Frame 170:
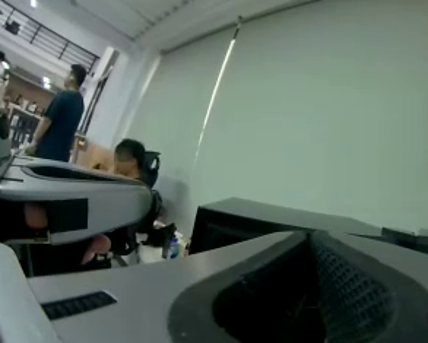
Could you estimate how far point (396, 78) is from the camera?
860 mm.
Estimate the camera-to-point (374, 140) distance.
937 mm.
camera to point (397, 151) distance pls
837 mm.
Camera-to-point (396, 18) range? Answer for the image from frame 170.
858 mm.
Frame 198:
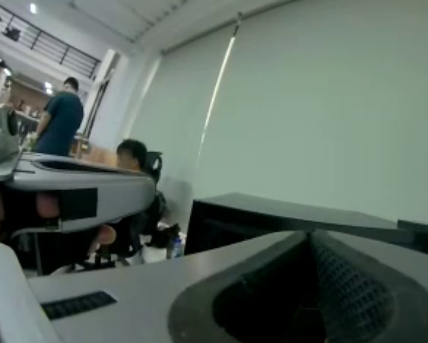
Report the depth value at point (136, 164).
1829 mm.
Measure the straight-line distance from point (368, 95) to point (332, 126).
280 mm.
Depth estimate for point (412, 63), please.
745 mm.
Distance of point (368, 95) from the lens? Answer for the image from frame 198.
940 mm.
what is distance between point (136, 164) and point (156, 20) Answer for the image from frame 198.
2577 mm.
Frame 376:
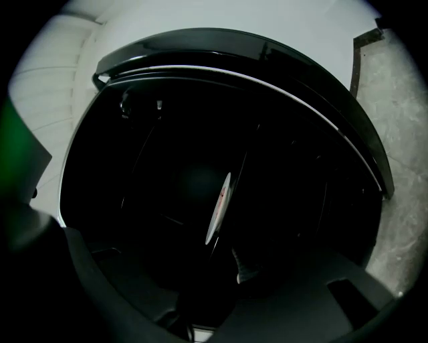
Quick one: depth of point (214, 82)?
108 mm.
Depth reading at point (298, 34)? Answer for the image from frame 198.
1392 mm.
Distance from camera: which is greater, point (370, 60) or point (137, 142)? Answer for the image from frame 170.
Point (137, 142).
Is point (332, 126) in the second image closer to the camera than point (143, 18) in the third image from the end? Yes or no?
Yes.
